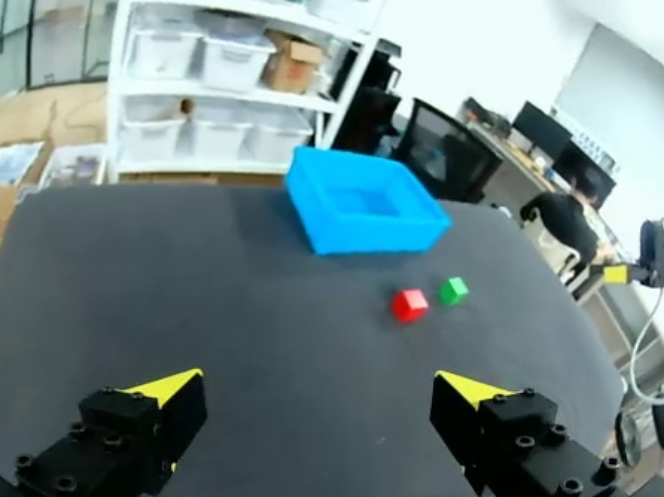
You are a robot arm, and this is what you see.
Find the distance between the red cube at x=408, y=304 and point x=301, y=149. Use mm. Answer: 279 mm
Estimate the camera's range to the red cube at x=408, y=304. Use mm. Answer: 380 mm
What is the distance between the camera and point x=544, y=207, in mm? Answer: 1528 mm
